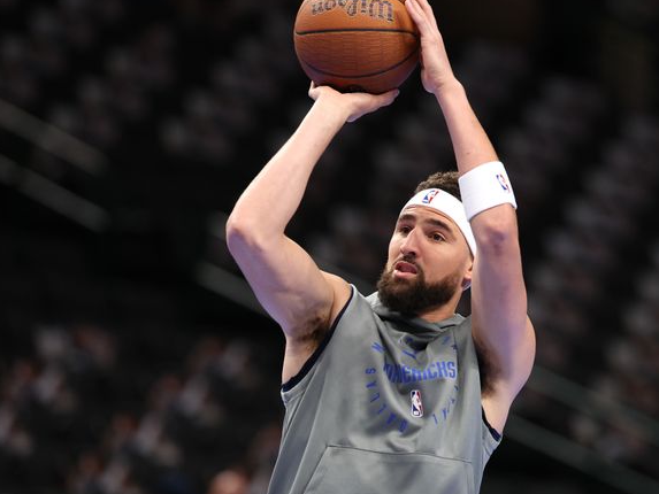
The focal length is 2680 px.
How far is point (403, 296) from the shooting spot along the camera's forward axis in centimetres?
606

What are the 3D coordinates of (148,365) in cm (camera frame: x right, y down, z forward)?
(-141, 93, 2087)

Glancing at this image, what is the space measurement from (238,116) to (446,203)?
19709 mm

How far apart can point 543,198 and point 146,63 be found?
4.53 metres

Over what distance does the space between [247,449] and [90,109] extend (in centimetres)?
533

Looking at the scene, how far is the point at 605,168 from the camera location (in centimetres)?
2919

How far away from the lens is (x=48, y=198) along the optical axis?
2330 cm

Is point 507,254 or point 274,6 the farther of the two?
point 274,6

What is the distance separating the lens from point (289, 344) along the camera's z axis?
5.96 m

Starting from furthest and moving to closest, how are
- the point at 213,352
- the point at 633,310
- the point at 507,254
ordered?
the point at 633,310 > the point at 213,352 > the point at 507,254

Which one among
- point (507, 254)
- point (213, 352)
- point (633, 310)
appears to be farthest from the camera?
point (633, 310)

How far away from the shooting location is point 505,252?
5.87 meters

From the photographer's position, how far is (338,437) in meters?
5.71

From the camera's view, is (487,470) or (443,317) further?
(487,470)

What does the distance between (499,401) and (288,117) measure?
66.4 ft

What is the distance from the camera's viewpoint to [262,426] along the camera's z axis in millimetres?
20128

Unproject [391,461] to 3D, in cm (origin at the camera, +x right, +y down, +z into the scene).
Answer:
(13, 46, 570)

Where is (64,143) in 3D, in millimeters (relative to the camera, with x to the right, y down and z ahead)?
(-2248, -885, 22813)

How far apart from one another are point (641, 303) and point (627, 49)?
29.1 feet

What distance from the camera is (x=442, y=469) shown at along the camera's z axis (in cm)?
574

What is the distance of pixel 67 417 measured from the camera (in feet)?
61.7

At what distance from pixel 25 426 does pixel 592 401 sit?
5847 mm
